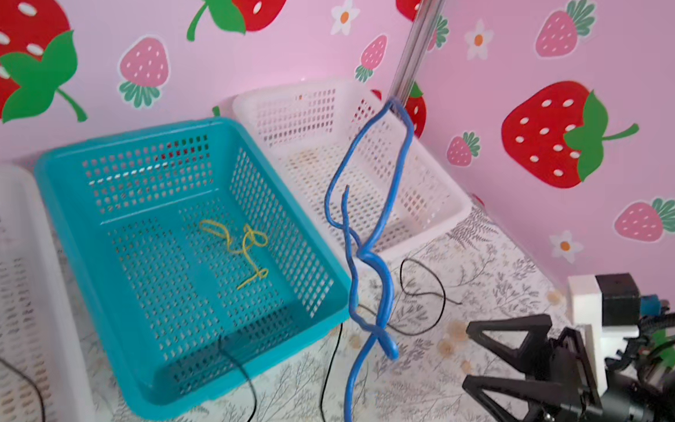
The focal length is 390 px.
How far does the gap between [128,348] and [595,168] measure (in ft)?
2.409

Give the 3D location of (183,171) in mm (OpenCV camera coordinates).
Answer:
(-229, -50, 602)

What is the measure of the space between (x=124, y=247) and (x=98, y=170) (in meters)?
0.099

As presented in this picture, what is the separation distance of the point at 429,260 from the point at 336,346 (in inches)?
9.30

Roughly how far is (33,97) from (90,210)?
13.8 centimetres

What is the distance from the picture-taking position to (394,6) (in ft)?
2.597

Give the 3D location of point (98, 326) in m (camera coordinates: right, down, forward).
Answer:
(-0.230, 0.105, 0.369)

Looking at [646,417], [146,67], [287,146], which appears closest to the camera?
[646,417]

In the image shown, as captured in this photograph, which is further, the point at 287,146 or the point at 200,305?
the point at 287,146

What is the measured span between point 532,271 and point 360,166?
0.372 m

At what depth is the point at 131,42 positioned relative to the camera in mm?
548

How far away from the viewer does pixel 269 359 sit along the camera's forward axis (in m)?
0.386

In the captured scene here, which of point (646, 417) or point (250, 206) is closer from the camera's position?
point (646, 417)

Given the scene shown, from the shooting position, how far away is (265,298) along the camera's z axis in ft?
1.780

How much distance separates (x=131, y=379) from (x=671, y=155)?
75.2cm

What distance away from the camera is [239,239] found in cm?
59.6

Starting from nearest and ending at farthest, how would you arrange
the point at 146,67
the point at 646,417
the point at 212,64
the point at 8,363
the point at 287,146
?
the point at 646,417, the point at 8,363, the point at 146,67, the point at 212,64, the point at 287,146

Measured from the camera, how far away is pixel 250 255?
1.903ft

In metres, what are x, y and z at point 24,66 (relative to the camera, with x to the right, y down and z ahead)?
(-0.365, -0.152, 0.492)

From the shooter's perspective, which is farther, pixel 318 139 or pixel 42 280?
pixel 318 139

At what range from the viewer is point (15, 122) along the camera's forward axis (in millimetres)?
519

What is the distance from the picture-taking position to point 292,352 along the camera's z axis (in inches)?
15.65

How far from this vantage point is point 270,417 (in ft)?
1.462
